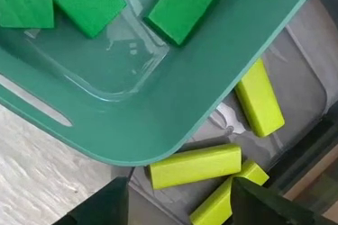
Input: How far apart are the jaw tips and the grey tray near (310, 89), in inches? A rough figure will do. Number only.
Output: 8
